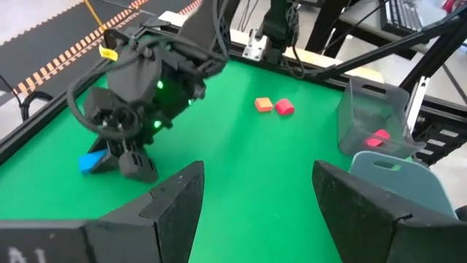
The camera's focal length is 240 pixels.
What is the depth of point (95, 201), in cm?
35.2
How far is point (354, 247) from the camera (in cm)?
7.5
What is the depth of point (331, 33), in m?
0.97
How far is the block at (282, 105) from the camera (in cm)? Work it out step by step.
Physical size: about 4.1 cm
Edge pixels: (278, 101), (290, 114)
Size in pixels = sqrt((290 - 278)^2 + (114 - 101)^2) = 18 px
Depth = focal length * physical size / size in pixels = 240 * 4.1 / 18 = 54.7 cm
